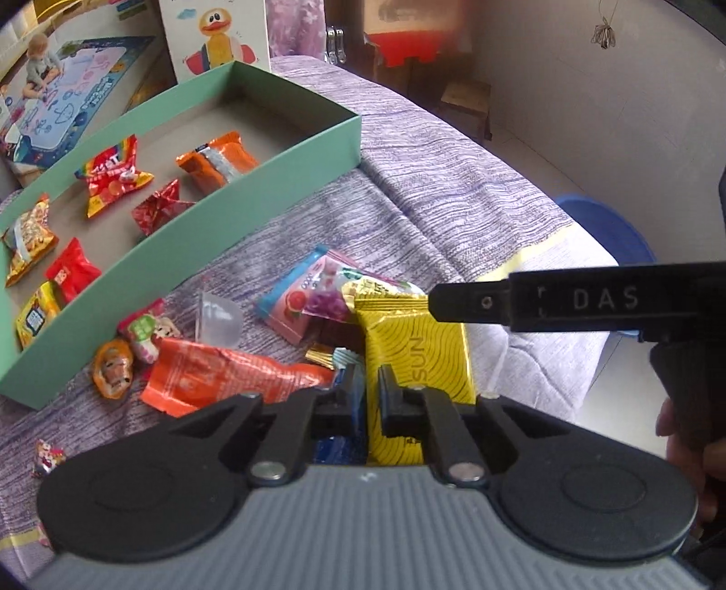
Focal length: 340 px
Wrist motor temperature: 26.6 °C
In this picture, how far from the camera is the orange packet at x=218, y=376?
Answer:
Roughly 16.3 centimeters.
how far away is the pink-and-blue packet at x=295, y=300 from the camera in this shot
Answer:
Roughly 22.0 centimeters.
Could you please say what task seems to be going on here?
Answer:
Sorting snack packets into a box
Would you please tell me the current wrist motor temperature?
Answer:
The wrist motor temperature is 26.6 °C.
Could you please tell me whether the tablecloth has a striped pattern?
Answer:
Yes, the tablecloth has a striped pattern.
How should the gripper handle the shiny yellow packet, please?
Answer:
Grip it gently to avoid crushing it
